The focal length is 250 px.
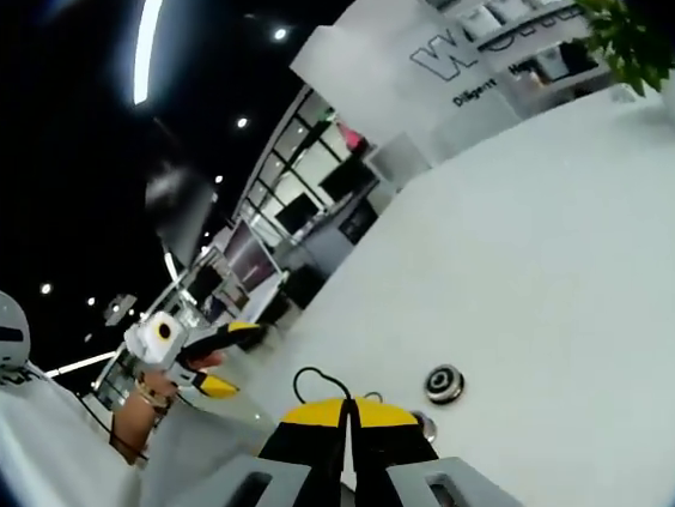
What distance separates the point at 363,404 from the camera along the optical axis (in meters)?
0.091

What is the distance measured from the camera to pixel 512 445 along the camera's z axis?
0.120m

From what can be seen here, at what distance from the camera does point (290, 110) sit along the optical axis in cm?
344.4

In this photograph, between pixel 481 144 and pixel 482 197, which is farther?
pixel 481 144

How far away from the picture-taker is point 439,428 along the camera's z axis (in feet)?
0.612

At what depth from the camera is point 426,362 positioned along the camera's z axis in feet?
0.902

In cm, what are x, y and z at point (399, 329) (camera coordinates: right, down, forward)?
(9.5, 11.6, 37.1)

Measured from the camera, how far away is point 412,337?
0.335m

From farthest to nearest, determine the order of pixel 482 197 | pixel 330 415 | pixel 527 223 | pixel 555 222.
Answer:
1. pixel 482 197
2. pixel 527 223
3. pixel 555 222
4. pixel 330 415

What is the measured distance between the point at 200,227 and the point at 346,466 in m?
0.754

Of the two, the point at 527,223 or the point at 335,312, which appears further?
the point at 335,312

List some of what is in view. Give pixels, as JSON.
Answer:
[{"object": "pinched ring", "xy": [321, 385]}]

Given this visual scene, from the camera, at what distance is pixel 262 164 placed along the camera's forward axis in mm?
4510

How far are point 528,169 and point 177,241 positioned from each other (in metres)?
1.180

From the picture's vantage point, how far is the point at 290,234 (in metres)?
3.007

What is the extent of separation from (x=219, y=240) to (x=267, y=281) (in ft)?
17.577

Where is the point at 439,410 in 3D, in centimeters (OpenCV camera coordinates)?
(10.3, 15.8, 20.5)

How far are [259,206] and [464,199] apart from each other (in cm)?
530.1
